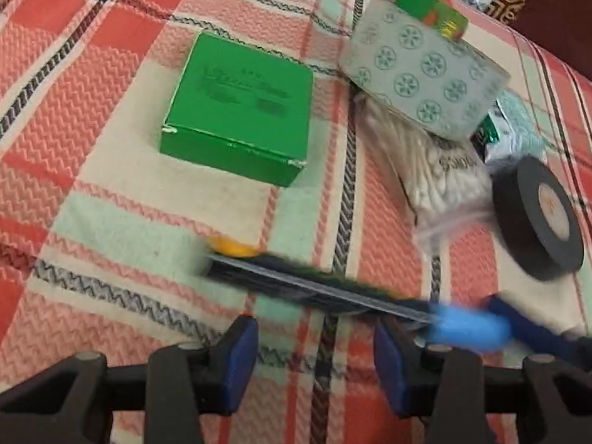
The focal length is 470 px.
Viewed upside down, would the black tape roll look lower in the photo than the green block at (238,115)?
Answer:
No
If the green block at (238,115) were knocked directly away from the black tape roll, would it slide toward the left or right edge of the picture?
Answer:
Left
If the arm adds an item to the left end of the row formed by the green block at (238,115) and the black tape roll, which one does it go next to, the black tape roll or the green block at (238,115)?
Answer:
The green block
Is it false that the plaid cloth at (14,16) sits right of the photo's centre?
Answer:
Yes
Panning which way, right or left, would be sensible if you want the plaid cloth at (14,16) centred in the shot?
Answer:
Left
